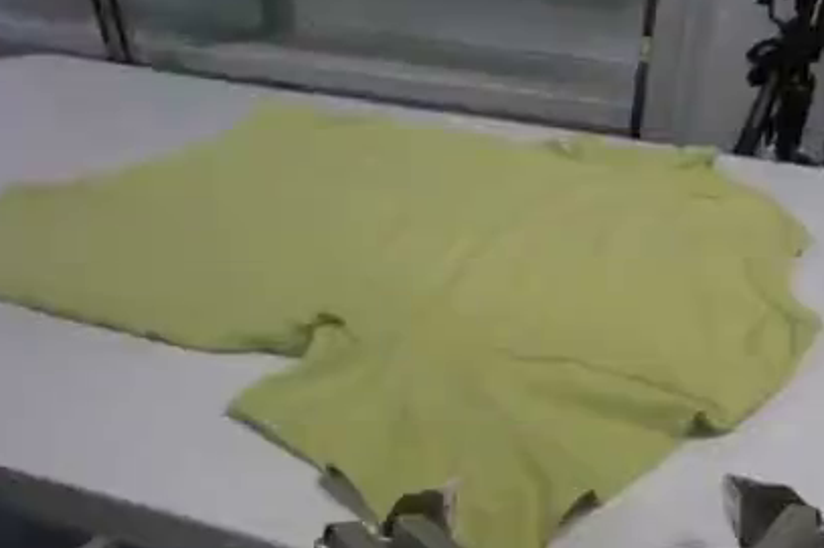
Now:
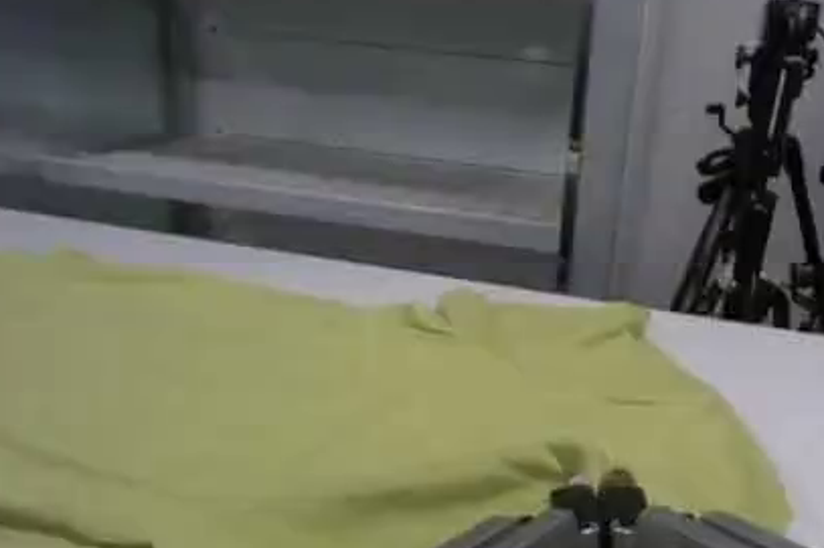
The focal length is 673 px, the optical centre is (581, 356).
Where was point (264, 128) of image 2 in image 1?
[352, 21]
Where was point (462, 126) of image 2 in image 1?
[533, 18]
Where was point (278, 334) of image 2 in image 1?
[470, 158]
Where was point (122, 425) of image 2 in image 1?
[409, 197]
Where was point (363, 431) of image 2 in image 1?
[551, 204]
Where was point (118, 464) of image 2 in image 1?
[422, 212]
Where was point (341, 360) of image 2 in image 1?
[518, 172]
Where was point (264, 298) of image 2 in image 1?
[448, 138]
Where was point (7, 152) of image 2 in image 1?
[154, 43]
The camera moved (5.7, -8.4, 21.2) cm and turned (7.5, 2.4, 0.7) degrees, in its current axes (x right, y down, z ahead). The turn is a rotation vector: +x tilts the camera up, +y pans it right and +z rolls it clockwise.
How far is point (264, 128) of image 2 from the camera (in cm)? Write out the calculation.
Match in image 1: (352, 21)
Lens distortion: small
Without the rotation = (352, 21) rotated by (-7.5, -2.4, -0.7) degrees = (330, 124)
Shift in x = 330 - 264 = 66 px
Pixels from centre = 330 - 581 = -251 px
Depth = (focal length * move right - pixels from centre * move ahead) / shift = (673 * 5.7 - (-251) * 21.2) / 66 = (3836.1 - (-5321.2)) / 66 = 9157.3 / 66 = 138.7 cm
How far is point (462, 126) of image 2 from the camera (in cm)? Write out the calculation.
Match in image 1: (533, 18)
Lens distortion: small
Without the rotation = (533, 18) rotated by (-7.5, -2.4, -0.7) degrees = (504, 122)
Shift in x = 504 - 462 = 42 px
Pixels from centre = 504 - 581 = -77 px
Depth = (focal length * move right - pixels from centre * move ahead) / shift = (673 * 5.7 - (-77) * 21.2) / 42 = (3836.1 - (-1632.4)) / 42 = 5468.5 / 42 = 130.2 cm
